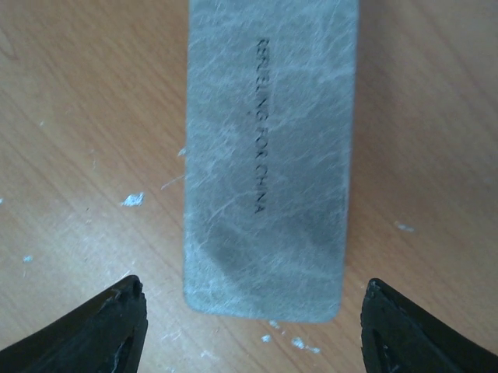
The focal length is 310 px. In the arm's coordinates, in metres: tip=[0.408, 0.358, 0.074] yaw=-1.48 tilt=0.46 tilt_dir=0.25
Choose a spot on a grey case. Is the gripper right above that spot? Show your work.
Grey case: at (270, 87)
Going straight down, the gripper lands at: (258, 265)
Gap right in the image: about 0.005 m
Gap up in the image: about 0.069 m
Image right, in the arm's axes = (cos(yaw), sin(yaw)) = (cos(-1.48), sin(-1.48)) = (0.091, -0.996)
Image up, in the arm's axes = (-sin(yaw), cos(yaw)) = (0.996, 0.091)
Move = gap right * image right + gap up * image up = 0.005 * (0.091, -0.996) + 0.069 * (0.996, 0.091) = (0.069, 0.001) m
New position = tip + move = (0.408, 0.358) + (0.069, 0.001) = (0.477, 0.359) m
Length of the move = sqrt(0.069^2 + 0.001^2) = 0.069 m
Lined up (within 0.02 m)? 0.069 >= 0.02, so no
